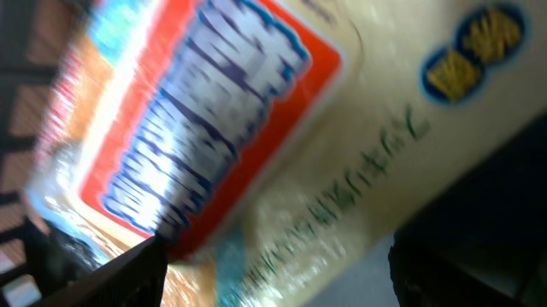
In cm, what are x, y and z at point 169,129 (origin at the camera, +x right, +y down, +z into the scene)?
(-2.9, -0.7, 7.5)

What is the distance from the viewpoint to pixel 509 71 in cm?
5.5

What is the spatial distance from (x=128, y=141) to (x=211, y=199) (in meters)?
0.029

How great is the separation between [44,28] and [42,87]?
2.5 cm

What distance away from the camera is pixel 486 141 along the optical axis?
0.203ft

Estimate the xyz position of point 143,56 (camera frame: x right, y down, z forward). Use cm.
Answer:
(-3.3, -2.4, 6.8)

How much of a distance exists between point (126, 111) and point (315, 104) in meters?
0.051

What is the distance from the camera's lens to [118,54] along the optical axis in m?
0.069

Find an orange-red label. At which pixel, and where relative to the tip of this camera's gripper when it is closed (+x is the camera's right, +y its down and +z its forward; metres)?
(256,128), offset (-0.004, -0.040, -0.024)

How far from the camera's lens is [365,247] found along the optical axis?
77mm

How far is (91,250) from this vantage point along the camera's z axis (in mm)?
102

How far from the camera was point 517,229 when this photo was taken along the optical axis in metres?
0.077

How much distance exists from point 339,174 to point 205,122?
3.7cm

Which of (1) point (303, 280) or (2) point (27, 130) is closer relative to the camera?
(1) point (303, 280)

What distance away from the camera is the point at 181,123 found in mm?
74

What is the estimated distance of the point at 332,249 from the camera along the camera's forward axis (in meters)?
0.078

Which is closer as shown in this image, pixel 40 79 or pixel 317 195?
pixel 317 195

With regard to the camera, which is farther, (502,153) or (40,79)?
(40,79)
